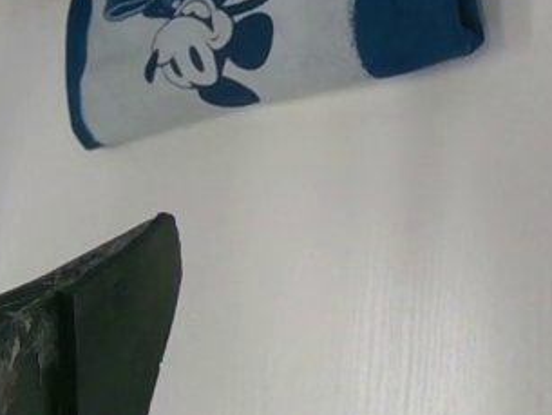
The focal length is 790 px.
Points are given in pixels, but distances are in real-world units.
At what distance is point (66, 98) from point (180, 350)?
0.169 meters

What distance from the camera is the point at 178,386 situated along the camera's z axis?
1.282ft

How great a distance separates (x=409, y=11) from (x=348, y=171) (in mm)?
75

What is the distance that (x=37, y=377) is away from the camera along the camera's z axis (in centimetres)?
10.3

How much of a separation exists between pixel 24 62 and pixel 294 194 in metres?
0.232

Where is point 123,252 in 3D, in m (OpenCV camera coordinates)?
(-0.023, 0.007, 0.130)

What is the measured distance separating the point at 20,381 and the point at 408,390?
9.08 inches

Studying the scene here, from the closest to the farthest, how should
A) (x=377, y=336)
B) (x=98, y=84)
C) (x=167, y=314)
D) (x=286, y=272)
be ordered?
(x=167, y=314)
(x=377, y=336)
(x=286, y=272)
(x=98, y=84)

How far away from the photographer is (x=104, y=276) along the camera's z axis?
0.398 feet

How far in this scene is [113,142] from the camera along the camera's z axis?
0.434 m

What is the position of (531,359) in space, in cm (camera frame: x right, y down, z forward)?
(9.2, 5.5, 27.6)

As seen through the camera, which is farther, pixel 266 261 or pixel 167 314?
pixel 266 261

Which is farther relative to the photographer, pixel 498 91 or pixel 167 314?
pixel 498 91

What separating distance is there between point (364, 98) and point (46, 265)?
8.72 inches

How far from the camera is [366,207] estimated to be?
0.329 metres

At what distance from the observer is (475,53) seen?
302 mm

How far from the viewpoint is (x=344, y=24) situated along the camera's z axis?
312 millimetres

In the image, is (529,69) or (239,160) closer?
(529,69)

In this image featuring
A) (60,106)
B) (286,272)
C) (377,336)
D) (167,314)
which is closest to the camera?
(167,314)

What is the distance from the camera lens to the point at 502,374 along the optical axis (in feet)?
0.929

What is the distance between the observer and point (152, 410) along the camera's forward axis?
0.400 metres

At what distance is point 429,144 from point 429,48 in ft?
0.130

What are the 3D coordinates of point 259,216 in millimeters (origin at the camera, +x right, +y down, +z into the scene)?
(-6, 4, 367)
